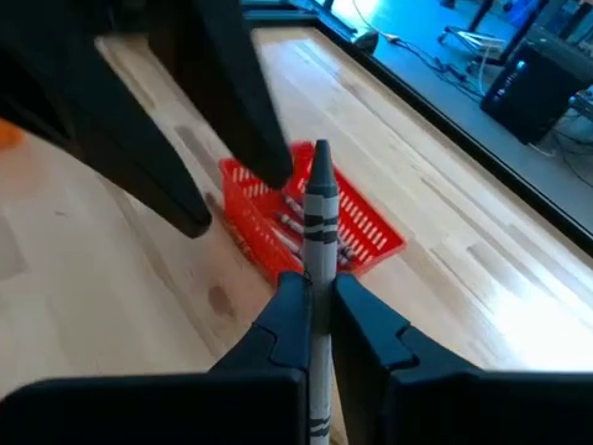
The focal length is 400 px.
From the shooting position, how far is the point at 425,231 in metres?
0.472

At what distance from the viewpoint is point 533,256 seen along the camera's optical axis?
502 millimetres

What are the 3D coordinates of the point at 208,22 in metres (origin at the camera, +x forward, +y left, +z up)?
(0.091, 0.020, 0.046)

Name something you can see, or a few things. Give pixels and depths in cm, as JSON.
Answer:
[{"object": "grey crayon", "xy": [318, 266], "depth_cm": 9.8}]

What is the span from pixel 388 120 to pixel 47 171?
469 mm

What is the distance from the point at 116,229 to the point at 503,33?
4361mm

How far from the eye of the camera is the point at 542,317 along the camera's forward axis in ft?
1.424

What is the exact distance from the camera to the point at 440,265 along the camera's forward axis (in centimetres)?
44.1

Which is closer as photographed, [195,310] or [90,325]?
[90,325]

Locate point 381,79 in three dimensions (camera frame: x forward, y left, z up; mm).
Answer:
(712, -150, 253)

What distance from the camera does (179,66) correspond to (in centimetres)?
11.1

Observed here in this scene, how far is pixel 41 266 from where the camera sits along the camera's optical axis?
302 millimetres

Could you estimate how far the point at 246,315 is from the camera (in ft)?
1.078

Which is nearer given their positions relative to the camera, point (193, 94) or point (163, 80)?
point (193, 94)

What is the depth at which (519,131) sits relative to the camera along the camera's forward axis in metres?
2.879

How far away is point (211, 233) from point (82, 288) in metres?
0.119

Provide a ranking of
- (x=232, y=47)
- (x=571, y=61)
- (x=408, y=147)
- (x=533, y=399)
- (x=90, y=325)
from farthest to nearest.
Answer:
(x=571, y=61) → (x=408, y=147) → (x=90, y=325) → (x=232, y=47) → (x=533, y=399)

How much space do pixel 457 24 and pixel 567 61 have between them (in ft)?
5.983
